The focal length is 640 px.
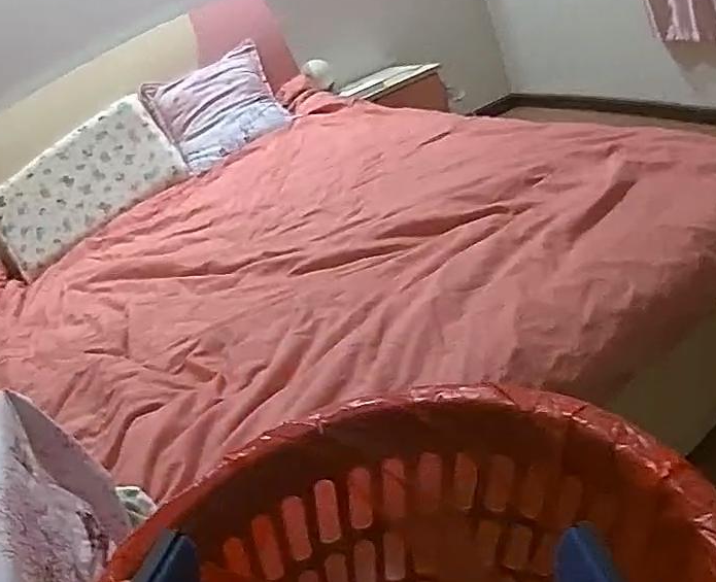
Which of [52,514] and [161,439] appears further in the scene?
[161,439]

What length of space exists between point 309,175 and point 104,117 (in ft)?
2.964

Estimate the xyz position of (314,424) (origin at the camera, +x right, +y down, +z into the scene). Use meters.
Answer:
(-0.021, 0.064, 0.302)

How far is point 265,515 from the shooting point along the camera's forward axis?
0.304 meters

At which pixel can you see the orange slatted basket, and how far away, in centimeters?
[383,519], 32.0 centimeters

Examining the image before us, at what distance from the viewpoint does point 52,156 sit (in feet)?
6.356

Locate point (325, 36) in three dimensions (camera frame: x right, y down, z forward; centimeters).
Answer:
(-14.3, -107.1, 251.6)

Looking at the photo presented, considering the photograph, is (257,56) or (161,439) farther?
(257,56)

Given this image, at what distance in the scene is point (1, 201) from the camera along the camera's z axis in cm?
186.5

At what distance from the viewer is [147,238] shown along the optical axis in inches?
67.55

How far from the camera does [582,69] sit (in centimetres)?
260.2

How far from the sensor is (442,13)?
275.7cm

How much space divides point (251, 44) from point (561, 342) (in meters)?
1.979

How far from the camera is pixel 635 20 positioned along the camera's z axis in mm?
2222

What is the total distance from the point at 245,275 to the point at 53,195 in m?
1.104

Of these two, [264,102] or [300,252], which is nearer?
[300,252]

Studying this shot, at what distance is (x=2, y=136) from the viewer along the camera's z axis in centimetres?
193.2

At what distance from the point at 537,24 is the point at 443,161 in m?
1.768
